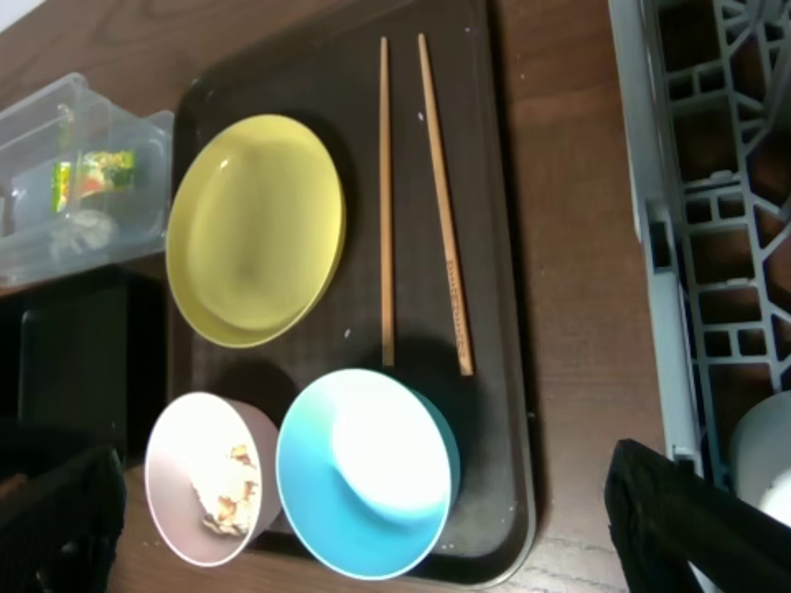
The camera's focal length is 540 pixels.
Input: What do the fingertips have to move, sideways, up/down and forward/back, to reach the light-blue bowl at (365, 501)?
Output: The hand-frame displacement from the fingertips to the light-blue bowl is 0.6 centimeters to the right, 20.3 centimeters down and 19.5 centimeters forward.
